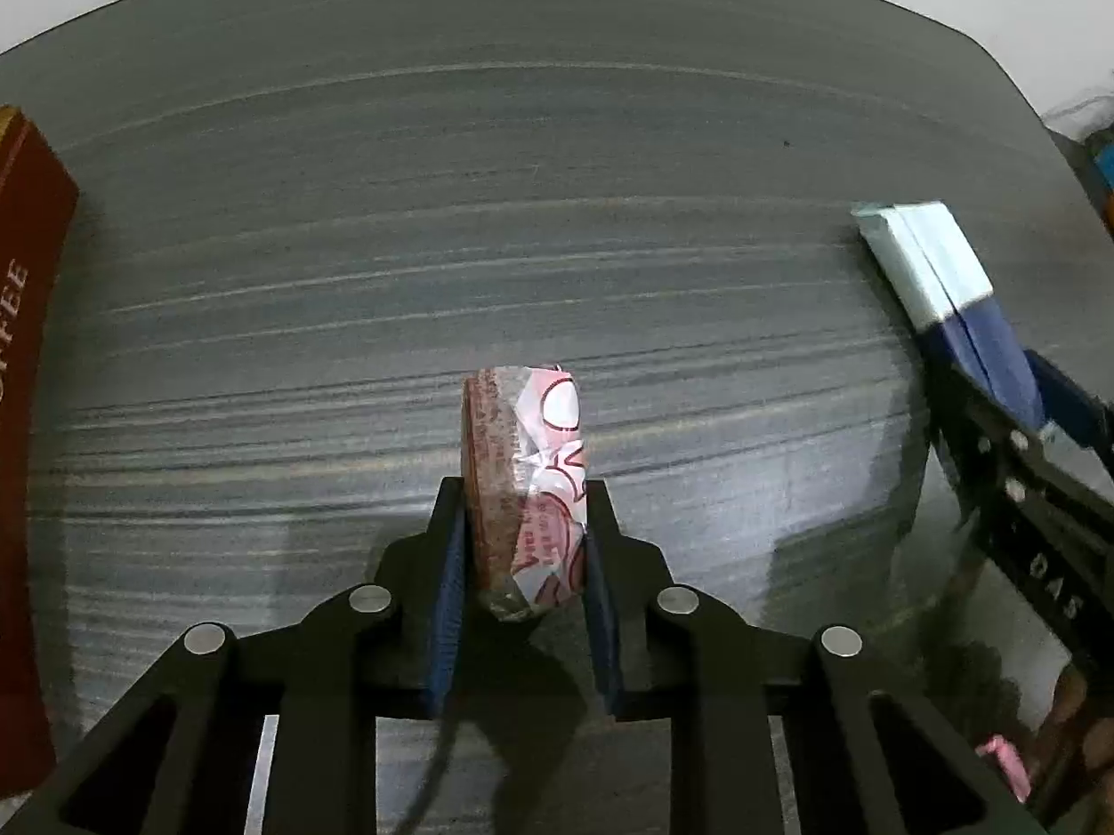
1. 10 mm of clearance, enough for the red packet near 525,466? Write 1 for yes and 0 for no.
0
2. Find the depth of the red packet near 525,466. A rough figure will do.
10 cm
